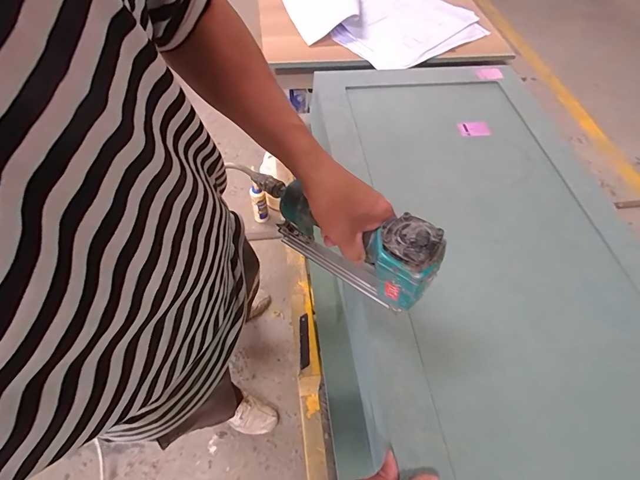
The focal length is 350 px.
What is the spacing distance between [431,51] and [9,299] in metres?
1.15

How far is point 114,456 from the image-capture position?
103.0 cm

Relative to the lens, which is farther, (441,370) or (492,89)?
(492,89)

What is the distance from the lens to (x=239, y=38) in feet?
1.07

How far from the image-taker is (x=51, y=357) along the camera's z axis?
7.24 inches

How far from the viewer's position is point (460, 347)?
467 millimetres

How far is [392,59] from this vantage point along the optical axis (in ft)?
3.32

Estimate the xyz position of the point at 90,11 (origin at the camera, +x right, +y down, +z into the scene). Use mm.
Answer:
(-103, -102, 157)

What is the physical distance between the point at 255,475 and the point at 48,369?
1027 millimetres

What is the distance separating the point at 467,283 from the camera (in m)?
0.52

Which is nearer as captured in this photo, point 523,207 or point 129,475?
point 523,207

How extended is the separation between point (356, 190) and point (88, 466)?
119.6 cm

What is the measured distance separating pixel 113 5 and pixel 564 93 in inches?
106.58

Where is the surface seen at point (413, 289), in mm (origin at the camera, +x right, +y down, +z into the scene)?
(92, 48, 343)

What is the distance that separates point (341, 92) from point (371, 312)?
503mm

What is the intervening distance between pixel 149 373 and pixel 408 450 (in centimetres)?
29.7

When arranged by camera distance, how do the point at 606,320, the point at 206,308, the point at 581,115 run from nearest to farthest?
1. the point at 206,308
2. the point at 606,320
3. the point at 581,115

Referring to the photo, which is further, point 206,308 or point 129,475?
point 129,475

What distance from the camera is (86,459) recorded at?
3.355 ft

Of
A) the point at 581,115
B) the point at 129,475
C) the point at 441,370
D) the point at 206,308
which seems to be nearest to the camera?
the point at 206,308

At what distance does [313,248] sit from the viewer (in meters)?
0.49

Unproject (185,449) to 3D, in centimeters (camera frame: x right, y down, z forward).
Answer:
(-40.6, 63.1, 105.1)

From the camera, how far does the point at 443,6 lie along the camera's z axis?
1192 millimetres
